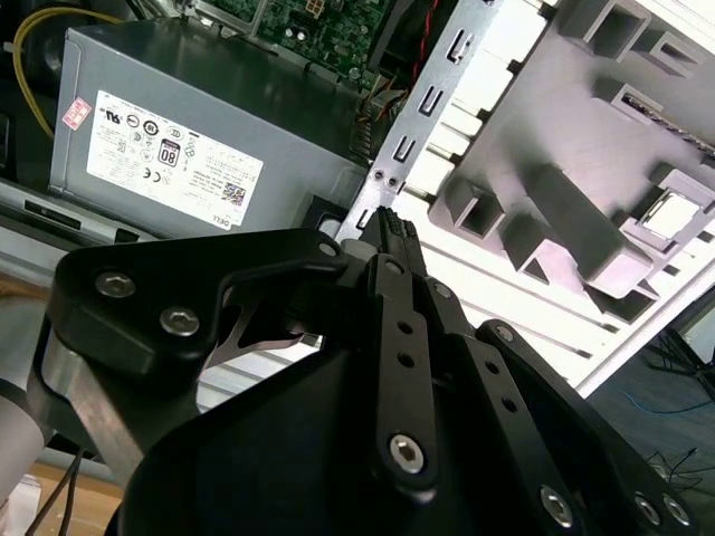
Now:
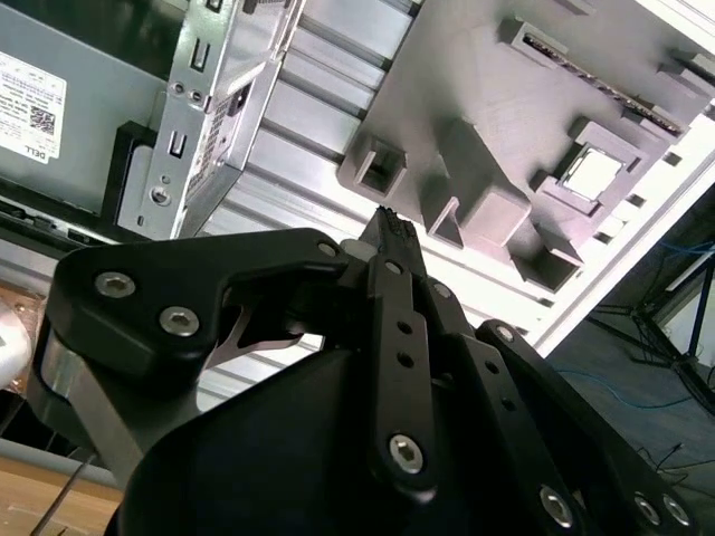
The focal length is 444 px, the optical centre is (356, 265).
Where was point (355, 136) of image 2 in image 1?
[449, 180]
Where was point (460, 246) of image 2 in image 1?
[546, 282]
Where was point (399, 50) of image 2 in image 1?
[499, 103]
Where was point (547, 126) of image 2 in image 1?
[631, 172]
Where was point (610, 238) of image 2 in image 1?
[678, 270]
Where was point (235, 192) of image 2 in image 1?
hidden
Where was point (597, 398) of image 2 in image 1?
[613, 403]
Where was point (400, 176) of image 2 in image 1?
[498, 221]
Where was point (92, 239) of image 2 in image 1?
hidden
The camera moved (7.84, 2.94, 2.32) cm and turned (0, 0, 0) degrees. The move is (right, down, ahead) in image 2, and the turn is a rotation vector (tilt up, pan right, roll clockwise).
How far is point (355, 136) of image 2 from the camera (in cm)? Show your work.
Same point in image 1: (449, 180)
Lens distortion: small
Without the rotation = (449, 180) rotated by (0, 0, 0) degrees = (449, 180)
Parallax in x = 449 - 355 = 94 px
Pixels from centre = 449 - 356 = 93 px
Depth = (focal length · move right - pixels from centre · move ahead) / parallax = (444 · 7.84 - 93 · 2.32) / 94 = (3480.96 - 215.76) / 94 = 3265.2 / 94 = 34.7 cm
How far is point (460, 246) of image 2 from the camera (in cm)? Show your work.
Same point in image 1: (546, 282)
Lens distortion: small
Without the rotation = (546, 282) rotated by (0, 0, 0) degrees = (546, 282)
Parallax in x = 546 - 460 = 86 px
Pixels from centre = 546 - 356 = 190 px
Depth = (focal length · move right - pixels from centre · move ahead) / parallax = (444 · 7.84 - 190 · 2.32) / 86 = (3480.96 - 440.8) / 86 = 3040.16 / 86 = 35.4 cm
